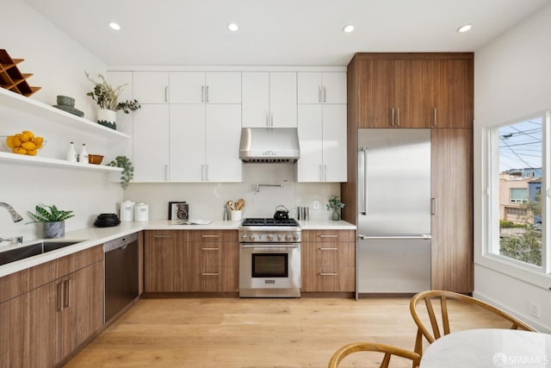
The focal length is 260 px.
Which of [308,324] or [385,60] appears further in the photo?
[385,60]

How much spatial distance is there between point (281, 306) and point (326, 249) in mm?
824

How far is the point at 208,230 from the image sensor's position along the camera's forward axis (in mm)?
3045

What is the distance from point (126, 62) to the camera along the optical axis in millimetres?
3262

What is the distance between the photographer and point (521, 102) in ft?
8.02

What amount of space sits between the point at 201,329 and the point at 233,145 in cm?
210

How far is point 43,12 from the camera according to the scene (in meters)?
2.33

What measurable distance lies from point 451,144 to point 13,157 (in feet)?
13.5

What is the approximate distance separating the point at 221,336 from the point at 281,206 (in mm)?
1794

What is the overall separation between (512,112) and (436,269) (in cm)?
184

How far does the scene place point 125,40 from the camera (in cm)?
278

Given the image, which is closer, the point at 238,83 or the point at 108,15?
the point at 108,15

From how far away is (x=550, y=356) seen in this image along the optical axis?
3.00ft

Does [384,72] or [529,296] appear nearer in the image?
[529,296]

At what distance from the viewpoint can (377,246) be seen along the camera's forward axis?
3.02 m

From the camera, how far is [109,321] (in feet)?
7.89

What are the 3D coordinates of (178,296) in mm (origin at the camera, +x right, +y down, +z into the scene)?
(-1167, 1359, 3090)

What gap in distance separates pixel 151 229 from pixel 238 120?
1.71 meters

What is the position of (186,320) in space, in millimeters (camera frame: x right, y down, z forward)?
(-902, 1377, 2596)

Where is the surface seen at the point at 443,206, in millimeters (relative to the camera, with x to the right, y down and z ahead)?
(1994, 265, 3037)

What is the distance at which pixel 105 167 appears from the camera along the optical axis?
2.79 m
